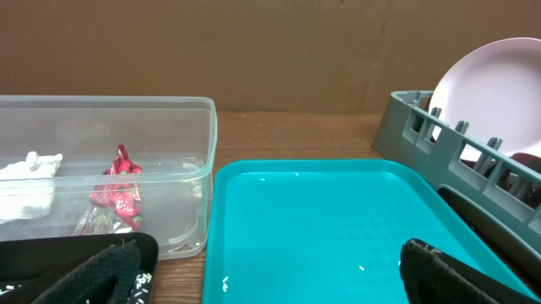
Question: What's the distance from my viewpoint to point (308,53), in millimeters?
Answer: 566 millimeters

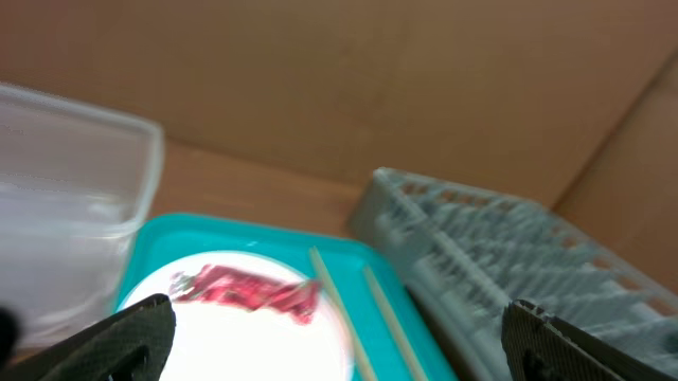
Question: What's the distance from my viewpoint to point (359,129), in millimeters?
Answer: 656 millimeters

